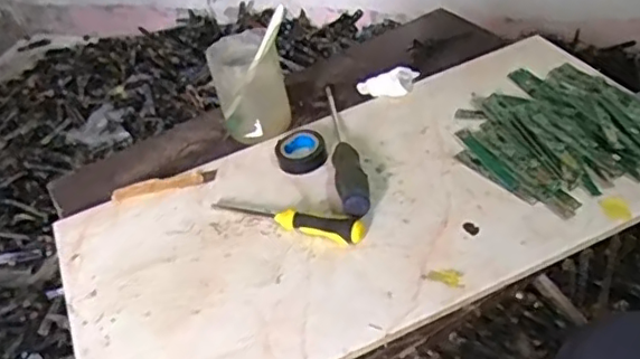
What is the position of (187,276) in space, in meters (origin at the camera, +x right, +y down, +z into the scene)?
(-0.117, 0.086, 0.591)

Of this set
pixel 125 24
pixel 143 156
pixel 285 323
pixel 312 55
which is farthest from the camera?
pixel 125 24

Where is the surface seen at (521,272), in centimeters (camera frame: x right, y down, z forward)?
(16.2, 7.5, 53.8)

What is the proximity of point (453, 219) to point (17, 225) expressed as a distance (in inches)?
39.25

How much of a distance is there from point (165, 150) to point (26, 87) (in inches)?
40.25

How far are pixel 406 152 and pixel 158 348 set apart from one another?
0.305 metres

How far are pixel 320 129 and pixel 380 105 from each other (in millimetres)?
75

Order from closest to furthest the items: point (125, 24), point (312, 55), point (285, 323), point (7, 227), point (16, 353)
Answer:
1. point (285, 323)
2. point (16, 353)
3. point (7, 227)
4. point (312, 55)
5. point (125, 24)

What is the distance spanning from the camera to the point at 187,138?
76.1cm

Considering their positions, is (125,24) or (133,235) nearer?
(133,235)

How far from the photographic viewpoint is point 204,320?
55.0cm

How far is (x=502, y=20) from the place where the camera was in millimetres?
1335

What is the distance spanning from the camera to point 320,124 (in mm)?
715

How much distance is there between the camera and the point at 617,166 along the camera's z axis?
59.8 centimetres

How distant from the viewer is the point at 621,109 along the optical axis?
63.4 centimetres

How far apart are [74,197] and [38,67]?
110.1 centimetres

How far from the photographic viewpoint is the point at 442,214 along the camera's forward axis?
1.983 feet

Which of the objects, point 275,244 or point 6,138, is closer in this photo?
point 275,244

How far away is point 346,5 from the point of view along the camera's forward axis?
1485mm

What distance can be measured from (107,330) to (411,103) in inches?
15.19

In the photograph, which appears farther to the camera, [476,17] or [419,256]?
[476,17]

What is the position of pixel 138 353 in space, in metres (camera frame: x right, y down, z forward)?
(-0.144, 0.138, 0.530)

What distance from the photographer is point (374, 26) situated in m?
1.467
